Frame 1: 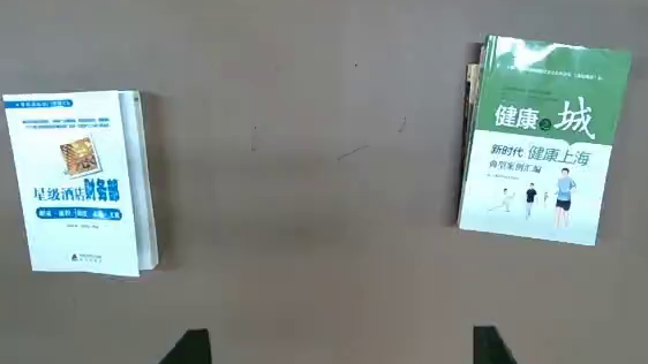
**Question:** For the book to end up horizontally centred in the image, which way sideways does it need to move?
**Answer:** Right

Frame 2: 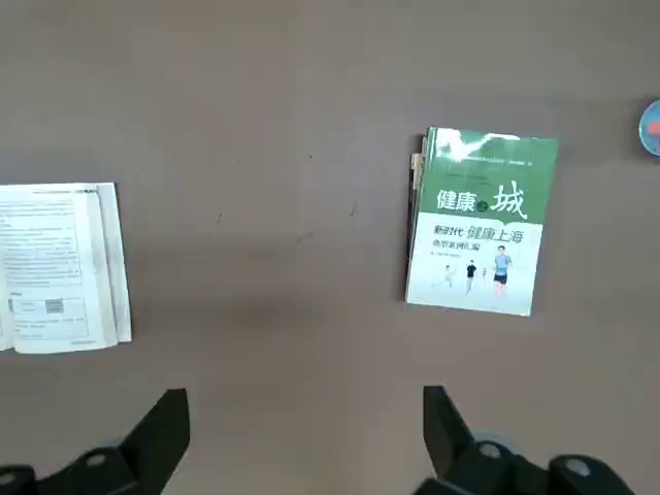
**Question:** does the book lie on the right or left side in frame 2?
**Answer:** Right

